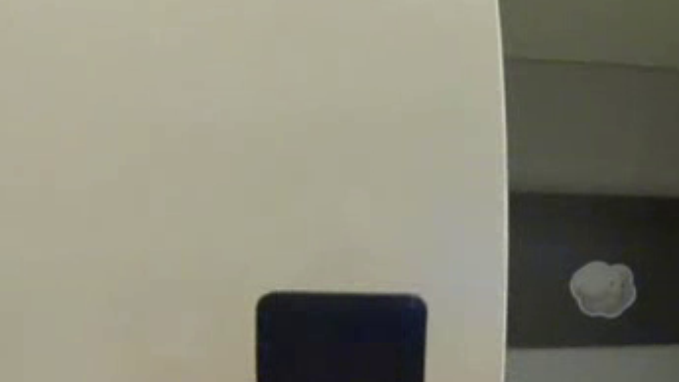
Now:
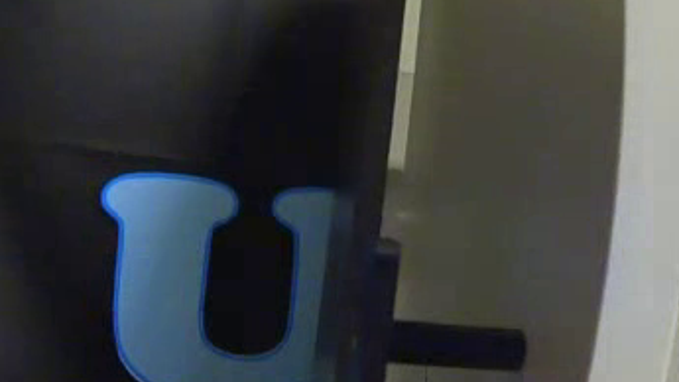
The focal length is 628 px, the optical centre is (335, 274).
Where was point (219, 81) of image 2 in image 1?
hidden
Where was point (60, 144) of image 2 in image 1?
out of view
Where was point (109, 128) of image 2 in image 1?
out of view
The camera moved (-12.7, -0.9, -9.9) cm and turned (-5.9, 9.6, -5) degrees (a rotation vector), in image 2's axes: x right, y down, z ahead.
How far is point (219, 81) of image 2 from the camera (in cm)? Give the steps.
Match in image 1: hidden, so can't triangulate
Estimated depth ~ 33.1 cm
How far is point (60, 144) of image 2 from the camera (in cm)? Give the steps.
Match in image 1: out of view, so can't triangulate
Estimated depth ~ 32.0 cm
